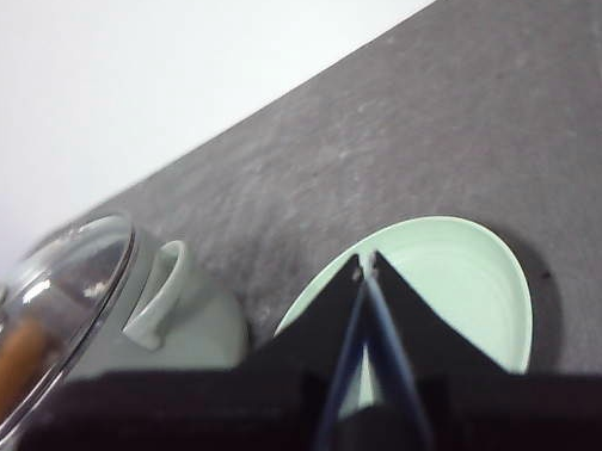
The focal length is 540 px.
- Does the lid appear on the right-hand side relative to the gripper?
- no
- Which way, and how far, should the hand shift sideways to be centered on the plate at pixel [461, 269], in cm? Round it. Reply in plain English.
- About 6 cm right.
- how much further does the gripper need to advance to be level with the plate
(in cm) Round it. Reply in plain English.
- The plate: 19 cm.
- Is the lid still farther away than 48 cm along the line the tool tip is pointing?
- no
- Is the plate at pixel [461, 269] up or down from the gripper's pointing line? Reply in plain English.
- Go down.
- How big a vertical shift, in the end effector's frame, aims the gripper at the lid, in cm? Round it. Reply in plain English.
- Moving 20 cm down aligns it.
